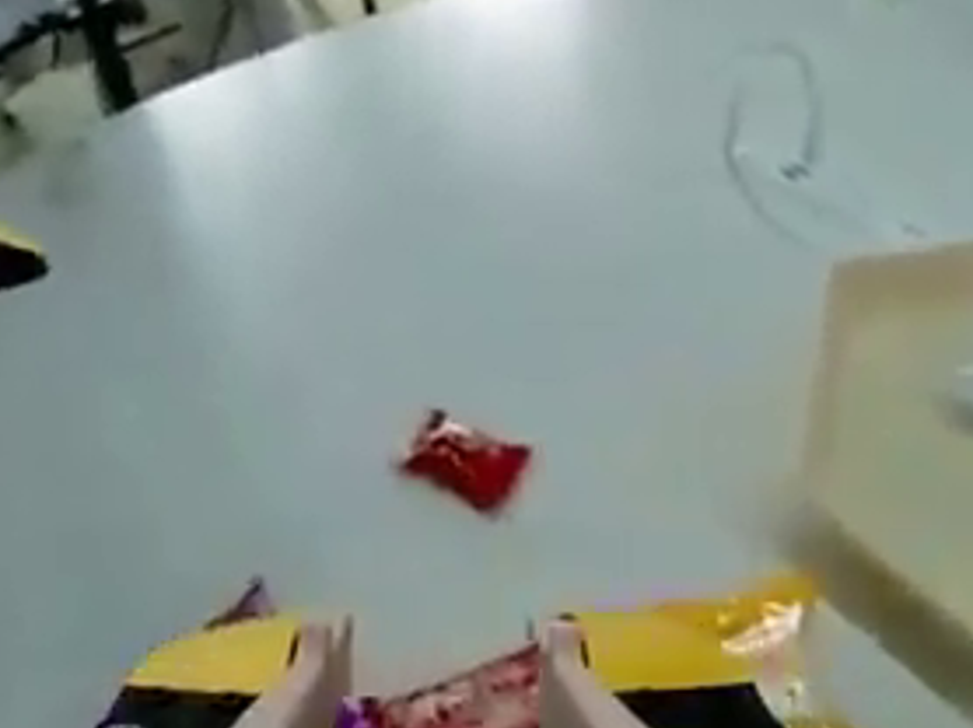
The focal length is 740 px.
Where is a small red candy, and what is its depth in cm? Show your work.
Location: (467, 456)
Opposite edges: (413, 434), (517, 486)
Span in pixels = √((517 - 413)² + (486 - 434)²) = 116 px
Real span ≈ 4.4 cm
Depth = focal length · real span / span in pixels = 740 · 4.4 / 116 = 28.1 cm
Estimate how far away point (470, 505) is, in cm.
25.8
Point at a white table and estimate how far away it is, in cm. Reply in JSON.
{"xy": [463, 215], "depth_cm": 40.9}
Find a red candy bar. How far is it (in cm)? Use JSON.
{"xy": [456, 722], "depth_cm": 18.3}
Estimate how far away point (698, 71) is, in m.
0.52
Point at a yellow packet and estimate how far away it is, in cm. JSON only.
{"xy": [750, 635], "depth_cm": 18.7}
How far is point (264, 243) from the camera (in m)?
0.42
